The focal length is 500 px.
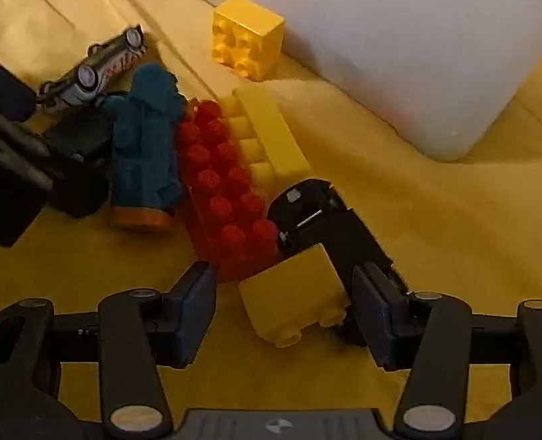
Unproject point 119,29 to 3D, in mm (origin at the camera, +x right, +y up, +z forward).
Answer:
(-84, 102, 249)

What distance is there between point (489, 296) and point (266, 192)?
0.335 feet

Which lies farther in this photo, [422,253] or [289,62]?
[289,62]

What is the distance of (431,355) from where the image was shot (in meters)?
0.076

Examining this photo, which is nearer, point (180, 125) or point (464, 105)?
point (180, 125)

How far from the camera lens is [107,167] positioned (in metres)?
0.181

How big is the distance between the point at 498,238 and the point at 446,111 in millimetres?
66

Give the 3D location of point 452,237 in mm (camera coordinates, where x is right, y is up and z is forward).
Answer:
(79, -9, 209)

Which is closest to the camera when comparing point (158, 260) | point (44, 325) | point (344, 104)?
point (44, 325)

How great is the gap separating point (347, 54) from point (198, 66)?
7.7cm

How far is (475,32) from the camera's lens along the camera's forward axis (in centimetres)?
18.2

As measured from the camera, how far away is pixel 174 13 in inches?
10.52

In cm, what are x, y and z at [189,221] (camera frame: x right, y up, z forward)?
(-3.0, -0.1, 18.0)

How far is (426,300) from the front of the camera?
10.0 cm

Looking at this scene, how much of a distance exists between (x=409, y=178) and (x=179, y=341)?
0.154 m

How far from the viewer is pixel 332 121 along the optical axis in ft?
0.804

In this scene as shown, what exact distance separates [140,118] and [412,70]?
0.126 m

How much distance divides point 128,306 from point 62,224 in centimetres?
9.5

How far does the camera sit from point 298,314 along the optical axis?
0.156 meters

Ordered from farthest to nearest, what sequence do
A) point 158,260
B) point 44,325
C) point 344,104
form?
point 344,104 > point 158,260 > point 44,325

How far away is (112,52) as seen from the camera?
211mm

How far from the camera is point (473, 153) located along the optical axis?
0.256 m

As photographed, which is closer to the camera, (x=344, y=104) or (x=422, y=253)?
(x=422, y=253)
